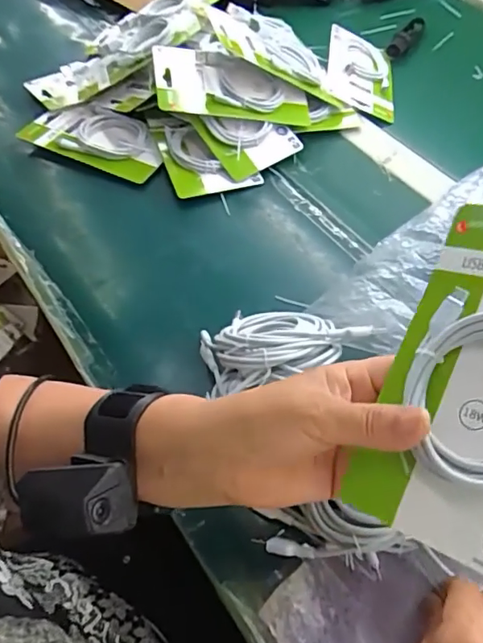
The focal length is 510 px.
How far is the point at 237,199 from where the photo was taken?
58.4 centimetres

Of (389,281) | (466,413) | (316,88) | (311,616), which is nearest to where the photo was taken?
(466,413)

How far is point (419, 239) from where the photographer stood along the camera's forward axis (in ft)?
1.322

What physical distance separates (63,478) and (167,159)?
0.450 m

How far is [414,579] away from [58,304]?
1.277 feet

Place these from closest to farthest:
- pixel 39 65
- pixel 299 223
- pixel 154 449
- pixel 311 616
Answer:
pixel 154 449 → pixel 311 616 → pixel 299 223 → pixel 39 65

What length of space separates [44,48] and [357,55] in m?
0.462

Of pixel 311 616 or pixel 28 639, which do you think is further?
pixel 311 616

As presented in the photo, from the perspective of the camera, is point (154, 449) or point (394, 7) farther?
point (394, 7)

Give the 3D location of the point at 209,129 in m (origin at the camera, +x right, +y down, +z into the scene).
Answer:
(-0.032, -0.222, 0.591)

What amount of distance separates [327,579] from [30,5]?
3.430 ft

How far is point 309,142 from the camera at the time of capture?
61.3 cm

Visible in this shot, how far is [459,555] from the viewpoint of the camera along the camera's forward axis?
205 mm

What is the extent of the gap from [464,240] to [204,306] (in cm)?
33.5

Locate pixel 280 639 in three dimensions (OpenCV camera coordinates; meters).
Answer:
(0.028, 0.205, 0.330)

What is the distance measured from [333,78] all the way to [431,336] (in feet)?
1.792

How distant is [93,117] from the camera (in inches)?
26.03

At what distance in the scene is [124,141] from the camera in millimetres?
643

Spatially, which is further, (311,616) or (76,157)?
(76,157)

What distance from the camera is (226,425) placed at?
25.9cm

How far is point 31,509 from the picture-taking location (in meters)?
0.288

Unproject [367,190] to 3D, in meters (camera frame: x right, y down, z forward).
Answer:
(0.149, -0.154, 0.571)

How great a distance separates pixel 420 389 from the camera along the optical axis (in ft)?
0.799
